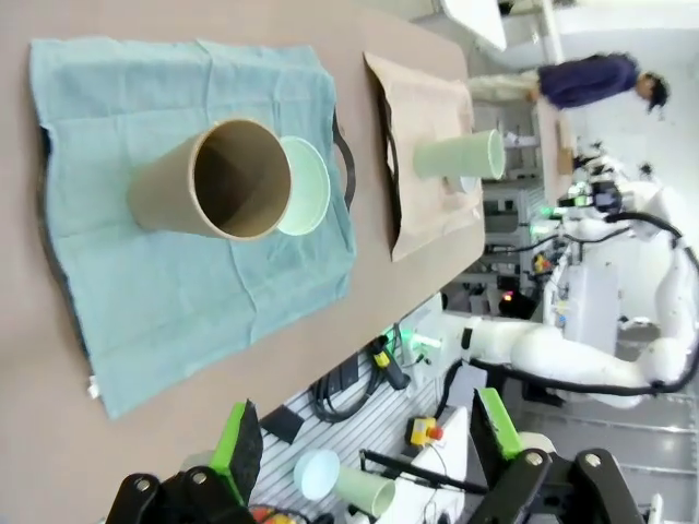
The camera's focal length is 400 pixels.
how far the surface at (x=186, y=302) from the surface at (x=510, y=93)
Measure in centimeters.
263.1 cm

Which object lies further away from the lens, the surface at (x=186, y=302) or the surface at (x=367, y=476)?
the surface at (x=367, y=476)

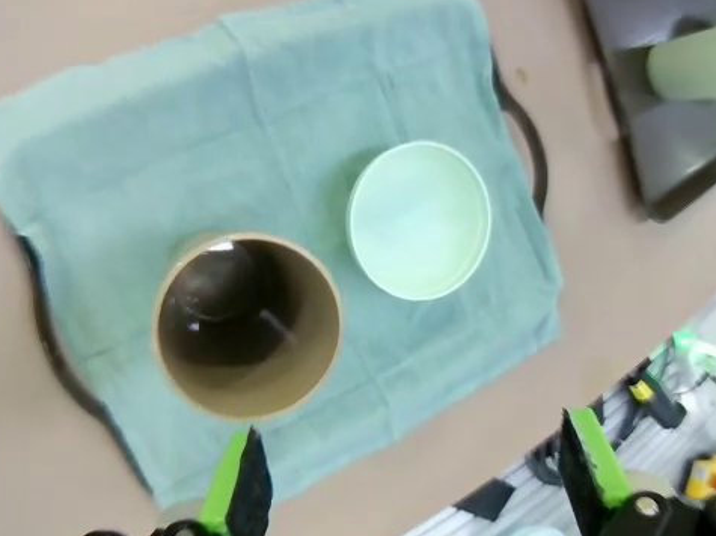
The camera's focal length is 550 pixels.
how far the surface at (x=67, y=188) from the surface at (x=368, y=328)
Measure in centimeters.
24.9 cm

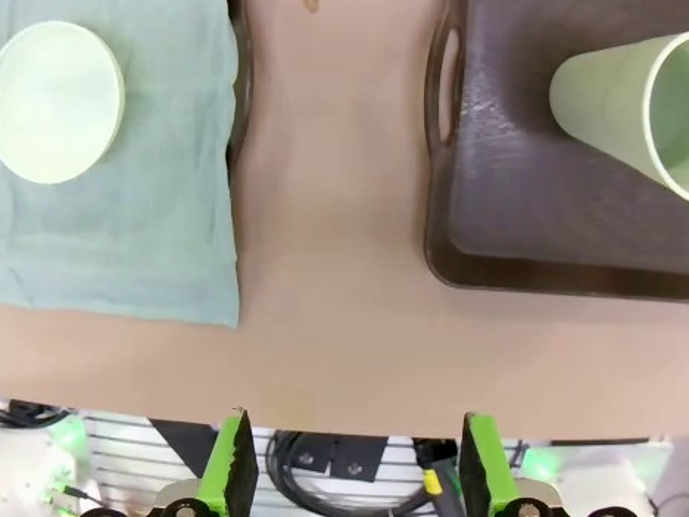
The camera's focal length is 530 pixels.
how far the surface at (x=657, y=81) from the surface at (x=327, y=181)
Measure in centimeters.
24.8 cm

